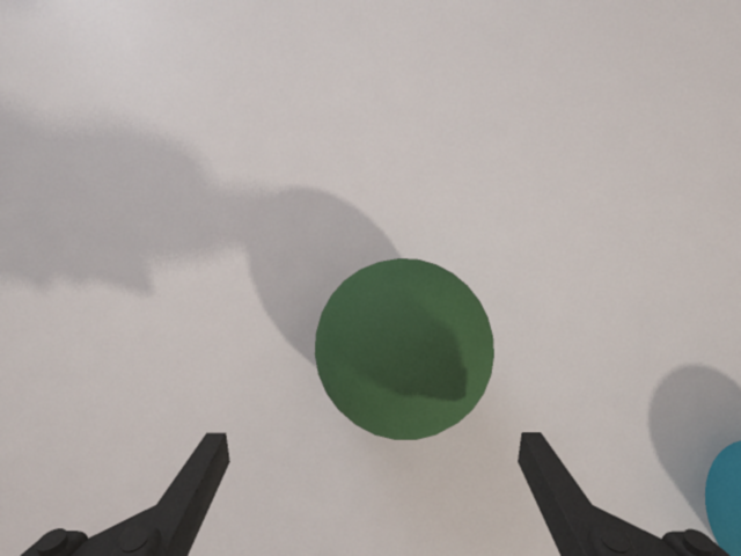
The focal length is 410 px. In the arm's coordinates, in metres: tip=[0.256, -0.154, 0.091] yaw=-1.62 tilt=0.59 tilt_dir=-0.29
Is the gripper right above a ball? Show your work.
Ball: at (404, 349)
Going straight down, the gripper lands at: (347, 423)
Offset right in the picture: about 0.010 m
Offset up in the picture: about 0.027 m
Picture right, in the arm's axes = (cos(yaw), sin(yaw)) = (cos(-1.62), sin(-1.62)) = (-0.049, -0.999)
Picture up, in the arm's axes = (-sin(yaw), cos(yaw)) = (0.999, -0.049)
Move = offset right * picture right + offset up * picture up = 0.010 * (-0.049, -0.999) + 0.027 * (0.999, -0.049) = (0.026, -0.011) m
Goal = tip + move = (0.256, -0.154) + (0.026, -0.011) = (0.282, -0.165) m
Length of the move = sqrt(0.026^2 + (-0.011)^2) = 0.028 m
Lined up (within 0.02 m)? 0.028 >= 0.02, so no
